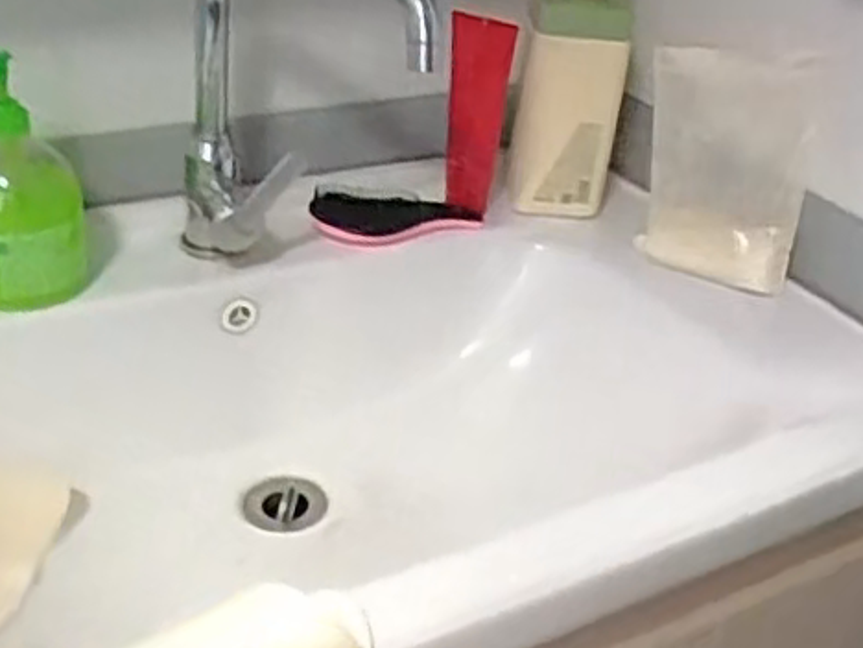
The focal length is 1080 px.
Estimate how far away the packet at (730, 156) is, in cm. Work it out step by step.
Edge pixels: (733, 49), (733, 287)
Physical span across the view ≈ 18.3 cm
Span in pixels = 287 - 49 = 238 px
Depth = focal length · physical span / span in pixels = 1080 · 18.3 / 238 = 83.0 cm
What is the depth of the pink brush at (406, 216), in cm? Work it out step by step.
Edge pixels: (308, 206), (482, 224)
Physical span across the view ≈ 13.9 cm
Span in pixels = √((482 - 308)² + (224 - 206)²) = 175 px
Depth = focal length · physical span / span in pixels = 1080 · 13.9 / 175 = 85.8 cm
